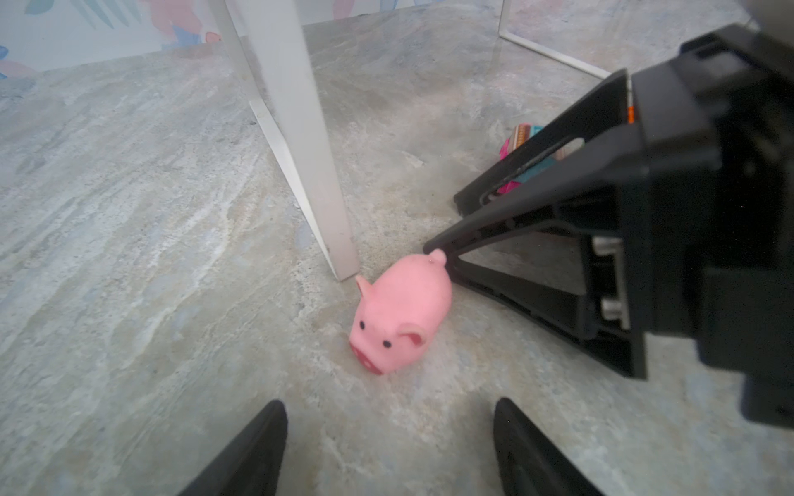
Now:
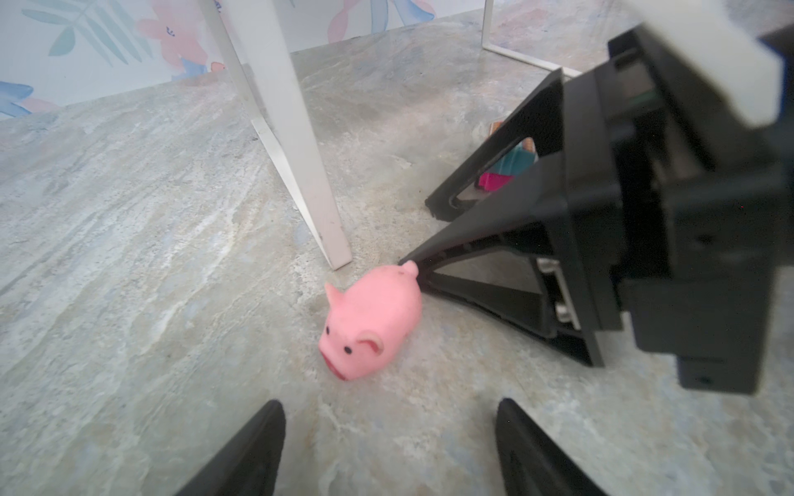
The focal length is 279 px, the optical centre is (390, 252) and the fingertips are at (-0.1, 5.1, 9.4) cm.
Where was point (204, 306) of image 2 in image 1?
[195, 315]
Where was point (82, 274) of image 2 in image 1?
[59, 269]
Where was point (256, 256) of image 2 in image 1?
[253, 259]
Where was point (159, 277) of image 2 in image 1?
[145, 278]
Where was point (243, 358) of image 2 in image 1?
[238, 379]
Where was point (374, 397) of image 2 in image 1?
[384, 432]
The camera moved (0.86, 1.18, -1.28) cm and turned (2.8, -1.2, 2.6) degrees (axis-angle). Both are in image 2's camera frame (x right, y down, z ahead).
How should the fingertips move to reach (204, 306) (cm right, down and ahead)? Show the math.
Match in image 1: (195, 315)
Lens distortion: small
With the camera's turn undone = (195, 315) rotated by (-2.8, 1.2, -2.6) degrees = (204, 337)
Shift in y = 337 - 306 = 31 px
Pixels from centre = 337 - 252 = 85 px
Depth = (focal length * move down - pixels from centre * move ahead) / shift = (279 * 1.18 - 85 * (-1.28)) / 31 = (329.22 - (-108.8)) / 31 = 438.02 / 31 = 14.1 cm
Right of the camera ≈ -9.4 cm
Down from the camera ≈ 2.5 cm
From the fingertips = (right, down, depth) - fingertips = (-9.4, 2.5, 14.1) - (-0.1, 5.1, 9.4) = (-9.3, -2.6, 4.7) cm
Between the fingers? no
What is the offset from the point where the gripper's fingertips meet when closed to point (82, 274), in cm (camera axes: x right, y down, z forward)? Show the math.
Match in image 1: (59, 269)
Lens distortion: small
With the camera's turn undone = (59, 269) rotated by (-2.8, 1.2, -2.6) degrees = (72, 297)
Shift in y = 297 - 274 = 23 px
Pixels from centre = 297 - 252 = 45 px
Depth = (focal length * move down - pixels from centre * move ahead) / shift = (279 * 1.18 - 45 * (-1.28)) / 23 = (329.22 - (-57.6)) / 23 = 386.82 / 23 = 16.8 cm
Right of the camera = (x - centre x) * depth / focal length = (82 - 390) * 16.8 / 279 = -18.5 cm
Down from the camera = (y - centre y) * depth / focal length = (274 - 252) * 16.8 / 279 = 1.3 cm
From the fingertips = (right, down, depth) - fingertips = (-18.5, 1.3, 16.8) - (-0.1, 5.1, 9.4) = (-18.4, -3.8, 7.4) cm
Between the fingers? no
